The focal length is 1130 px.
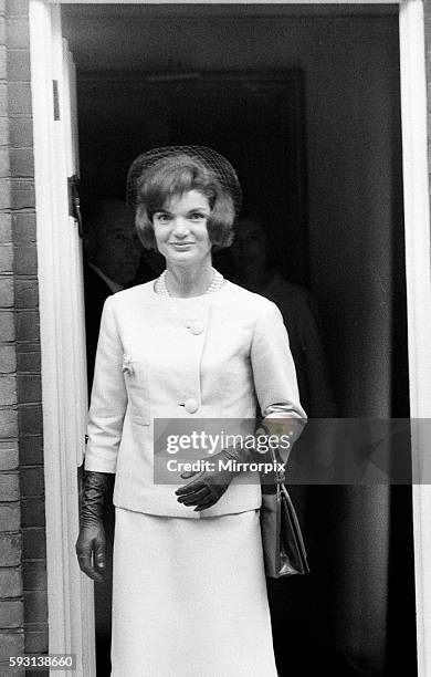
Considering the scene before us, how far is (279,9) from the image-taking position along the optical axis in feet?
12.6

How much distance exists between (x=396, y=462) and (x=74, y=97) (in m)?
1.66

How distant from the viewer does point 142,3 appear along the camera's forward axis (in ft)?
12.5

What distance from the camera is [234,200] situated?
361 cm

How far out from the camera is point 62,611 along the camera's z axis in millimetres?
3730

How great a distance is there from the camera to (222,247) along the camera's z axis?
11.7 feet

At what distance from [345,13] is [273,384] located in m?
1.38

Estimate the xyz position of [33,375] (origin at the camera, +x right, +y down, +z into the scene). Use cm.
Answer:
(-60, 12, 371)

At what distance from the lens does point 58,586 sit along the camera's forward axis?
3715 millimetres

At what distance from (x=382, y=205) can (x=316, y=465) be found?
3.06 feet

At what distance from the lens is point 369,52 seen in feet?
12.9

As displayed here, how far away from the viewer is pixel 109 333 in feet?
11.3

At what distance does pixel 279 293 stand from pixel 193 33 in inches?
36.6

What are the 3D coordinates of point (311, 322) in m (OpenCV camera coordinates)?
(0.33, -0.05, 3.86)

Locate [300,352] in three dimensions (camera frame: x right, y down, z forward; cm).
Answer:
(29, 5, 384)

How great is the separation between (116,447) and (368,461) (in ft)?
3.15

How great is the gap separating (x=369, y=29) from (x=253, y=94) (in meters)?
0.48

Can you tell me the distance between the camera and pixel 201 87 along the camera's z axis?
381cm
